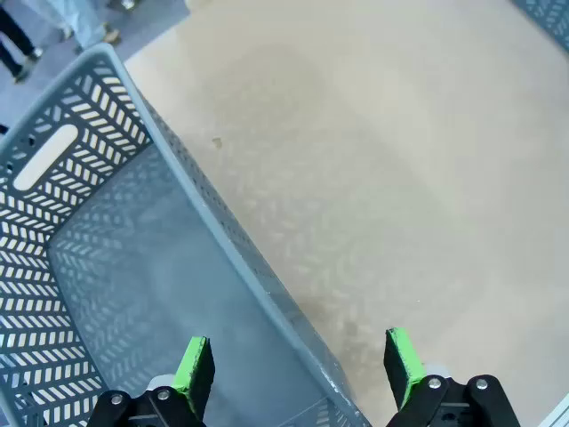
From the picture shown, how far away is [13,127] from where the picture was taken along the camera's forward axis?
16.4cm

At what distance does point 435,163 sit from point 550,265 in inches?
5.91

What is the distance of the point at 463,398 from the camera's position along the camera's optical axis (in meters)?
0.08

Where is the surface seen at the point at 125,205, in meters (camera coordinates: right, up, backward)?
(-0.141, 0.011, -0.269)

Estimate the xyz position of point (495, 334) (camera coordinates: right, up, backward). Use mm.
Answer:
(179, -97, -217)

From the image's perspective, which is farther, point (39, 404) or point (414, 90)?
point (414, 90)

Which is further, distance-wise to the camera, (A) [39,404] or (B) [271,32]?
(B) [271,32]

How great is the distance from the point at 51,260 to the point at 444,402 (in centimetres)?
34.1

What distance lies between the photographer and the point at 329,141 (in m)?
0.26

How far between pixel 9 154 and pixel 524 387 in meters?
0.46

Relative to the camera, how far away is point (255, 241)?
0.26 meters

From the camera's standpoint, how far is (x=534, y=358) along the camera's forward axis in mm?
206

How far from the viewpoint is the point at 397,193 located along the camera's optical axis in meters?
0.25

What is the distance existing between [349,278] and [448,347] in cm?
10.1

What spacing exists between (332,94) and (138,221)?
20.5cm

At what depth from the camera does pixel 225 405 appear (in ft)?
0.76

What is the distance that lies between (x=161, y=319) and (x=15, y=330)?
5.17 inches

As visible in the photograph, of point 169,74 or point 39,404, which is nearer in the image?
point 39,404

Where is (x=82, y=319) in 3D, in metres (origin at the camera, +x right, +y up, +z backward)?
(-0.189, -0.096, -0.255)

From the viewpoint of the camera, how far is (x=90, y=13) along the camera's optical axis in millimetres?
1134

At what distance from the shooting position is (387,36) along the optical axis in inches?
10.88
